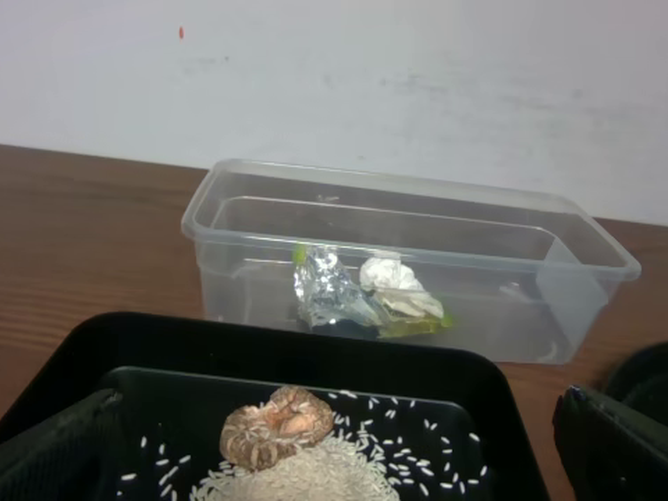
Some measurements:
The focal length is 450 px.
sensor-to-spot at column 480, row 327 distance: 13 in
depth excess of the spot at column 496, row 170 over the spot at column 341, row 386: 11 in
the spot at column 608, row 380 camera depth: 13 in
farther from camera (the spot at column 338, row 194 vs the spot at column 123, row 113): the spot at column 123, row 113
lens-to-spot at column 141, row 209 distance: 20 in
